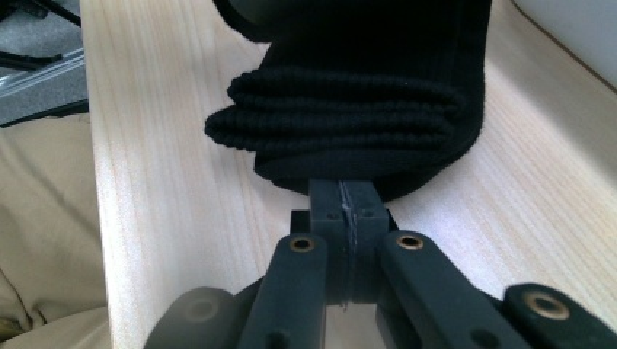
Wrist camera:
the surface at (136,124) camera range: 145mm
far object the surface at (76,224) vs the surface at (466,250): The surface at (76,224)
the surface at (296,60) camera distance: 95mm
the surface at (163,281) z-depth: 111mm
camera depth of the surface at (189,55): 160mm
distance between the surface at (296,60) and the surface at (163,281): 88mm
